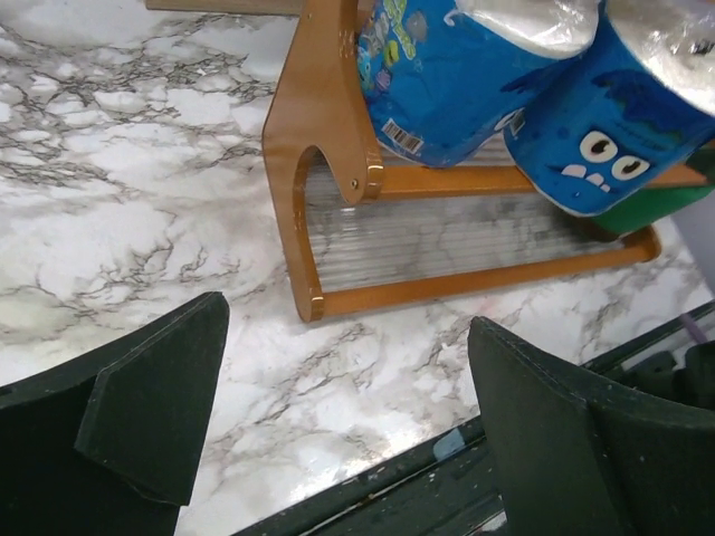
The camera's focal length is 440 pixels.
Along the viewing direction, how far away is the surface at x=88, y=239 (inches)? 13.2 inches
Along the viewing direction, how far away is the surface at x=466, y=404 (inches)? 16.5 inches
Along the viewing direction, how far away is the surface at x=248, y=204 (inches)? 15.6 inches
Along the viewing direction, how far away is the surface at x=440, y=458 (inches)? 15.6 inches
Along the viewing direction, how far away is the surface at x=450, y=335 (inches)? 17.3 inches
Along the viewing direction, how far away is the surface at x=344, y=144 (inches)? 10.4 inches
